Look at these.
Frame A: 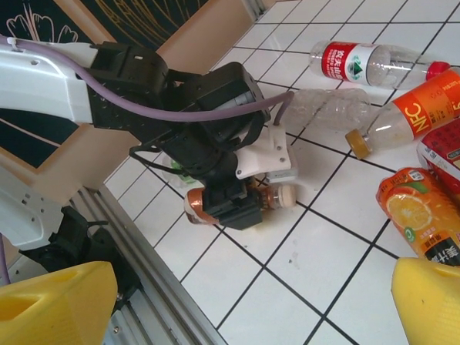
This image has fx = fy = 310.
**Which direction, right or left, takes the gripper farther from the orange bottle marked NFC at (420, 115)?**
left

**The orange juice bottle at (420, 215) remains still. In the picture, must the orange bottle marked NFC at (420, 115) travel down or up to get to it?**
down

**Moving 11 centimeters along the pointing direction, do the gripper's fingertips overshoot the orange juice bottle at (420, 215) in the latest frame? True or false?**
False

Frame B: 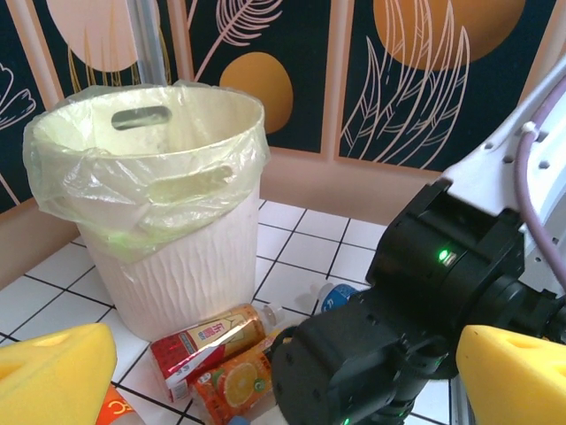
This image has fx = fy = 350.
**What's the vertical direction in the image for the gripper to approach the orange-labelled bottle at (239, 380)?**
down

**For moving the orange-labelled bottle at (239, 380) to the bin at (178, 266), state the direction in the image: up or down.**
up

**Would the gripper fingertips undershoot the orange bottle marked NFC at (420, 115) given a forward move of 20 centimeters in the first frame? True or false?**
True

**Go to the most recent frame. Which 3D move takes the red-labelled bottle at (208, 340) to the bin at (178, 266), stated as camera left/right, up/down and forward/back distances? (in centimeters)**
left by 3.0; up by 9.3; back by 2.1

